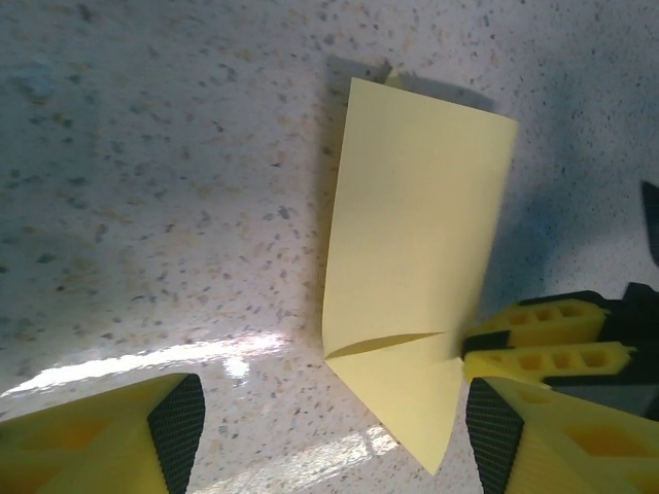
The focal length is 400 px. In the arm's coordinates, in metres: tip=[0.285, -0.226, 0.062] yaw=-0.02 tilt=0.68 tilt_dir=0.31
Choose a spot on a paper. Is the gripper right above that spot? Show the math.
Paper: pixel (426, 160)
Spot straight below the gripper: (239, 316)
Offset right in the image ≈ 0.081 m
Offset up in the image ≈ 0.049 m
Image right, in the arm's axes = (cos(yaw), sin(yaw)) = (cos(-0.02), sin(-0.02)) = (1.000, -0.020)
Image up, in the arm's axes = (-sin(yaw), cos(yaw)) = (0.020, 1.000)
Move = offset right × image right + offset up × image up = 0.081 × (1.000, -0.020) + 0.049 × (0.020, 1.000) = (0.082, 0.047) m
New position = tip + move = (0.285, -0.226) + (0.082, 0.047) = (0.367, -0.179) m
Distance to move = √(0.082² + 0.047²) = 0.095 m
Lined up (within 0.02 m)? 0.095 ≥ 0.02, so no
